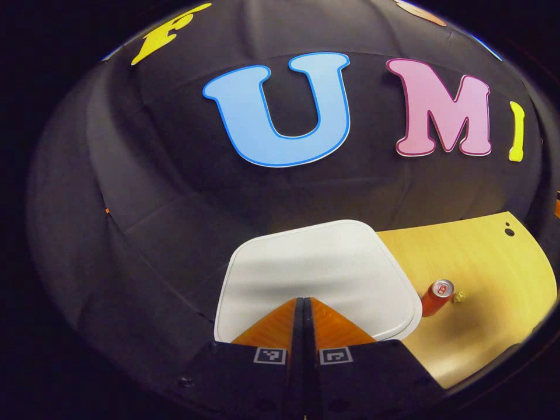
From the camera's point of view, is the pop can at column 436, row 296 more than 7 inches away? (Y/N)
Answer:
Y
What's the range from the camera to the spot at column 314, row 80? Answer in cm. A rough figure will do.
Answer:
It's about 30 centimetres away.
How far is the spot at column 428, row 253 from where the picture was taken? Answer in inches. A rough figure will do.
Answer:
It's roughly 17 inches from the lens.
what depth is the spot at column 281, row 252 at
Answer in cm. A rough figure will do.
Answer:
It's 27 centimetres away.
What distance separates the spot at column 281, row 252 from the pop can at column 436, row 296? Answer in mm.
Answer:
~336 millimetres
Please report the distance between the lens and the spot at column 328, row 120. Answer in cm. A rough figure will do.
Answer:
I'd say 35 centimetres.
